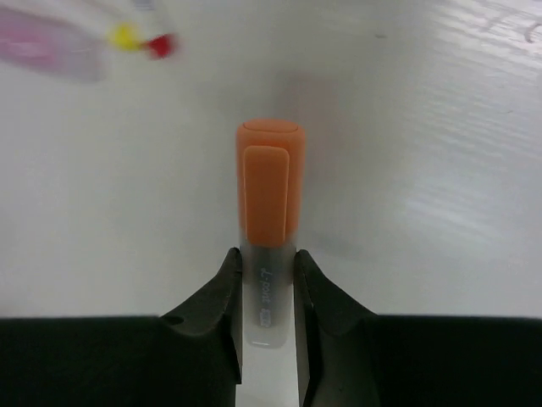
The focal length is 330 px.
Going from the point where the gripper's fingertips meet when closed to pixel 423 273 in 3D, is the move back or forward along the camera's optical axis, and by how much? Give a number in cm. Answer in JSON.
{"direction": "forward", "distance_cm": 2.0}

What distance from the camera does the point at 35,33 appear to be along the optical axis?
151 mm

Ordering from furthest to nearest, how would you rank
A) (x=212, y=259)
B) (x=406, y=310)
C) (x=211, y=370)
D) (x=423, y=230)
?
(x=212, y=259) → (x=406, y=310) → (x=423, y=230) → (x=211, y=370)

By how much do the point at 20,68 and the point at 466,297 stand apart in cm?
25.8

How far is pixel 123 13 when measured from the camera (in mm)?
137

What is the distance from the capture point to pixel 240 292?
9.5 cm

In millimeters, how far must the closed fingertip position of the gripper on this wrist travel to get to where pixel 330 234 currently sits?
39

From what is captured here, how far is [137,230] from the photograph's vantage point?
0.695 feet

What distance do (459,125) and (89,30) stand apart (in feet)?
0.530

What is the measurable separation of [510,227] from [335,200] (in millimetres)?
76

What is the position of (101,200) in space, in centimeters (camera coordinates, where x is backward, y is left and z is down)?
(-20.7, 11.0, -0.4)

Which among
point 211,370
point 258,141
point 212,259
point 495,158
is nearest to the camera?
point 211,370

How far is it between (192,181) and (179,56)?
2.44 inches

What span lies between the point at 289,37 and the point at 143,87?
7.4cm

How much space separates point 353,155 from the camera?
5.72 inches

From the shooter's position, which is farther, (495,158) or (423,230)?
(423,230)

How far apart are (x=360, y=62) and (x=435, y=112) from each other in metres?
0.035

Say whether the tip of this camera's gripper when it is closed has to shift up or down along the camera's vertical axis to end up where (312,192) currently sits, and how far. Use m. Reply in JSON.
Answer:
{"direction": "up", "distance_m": 0.029}

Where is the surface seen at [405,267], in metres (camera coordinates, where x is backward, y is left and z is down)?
(-0.170, -0.066, 0.031)

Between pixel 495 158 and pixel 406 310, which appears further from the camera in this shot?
pixel 406 310

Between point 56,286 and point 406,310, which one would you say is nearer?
point 406,310

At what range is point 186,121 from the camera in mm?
160

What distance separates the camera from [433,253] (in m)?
0.162

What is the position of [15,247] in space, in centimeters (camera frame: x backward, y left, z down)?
(-26.4, 21.0, 3.2)

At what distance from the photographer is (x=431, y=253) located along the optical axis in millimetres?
162

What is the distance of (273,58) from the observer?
5.25 inches

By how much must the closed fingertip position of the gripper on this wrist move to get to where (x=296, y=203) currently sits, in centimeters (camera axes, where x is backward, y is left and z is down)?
(3.0, -1.0, -2.3)
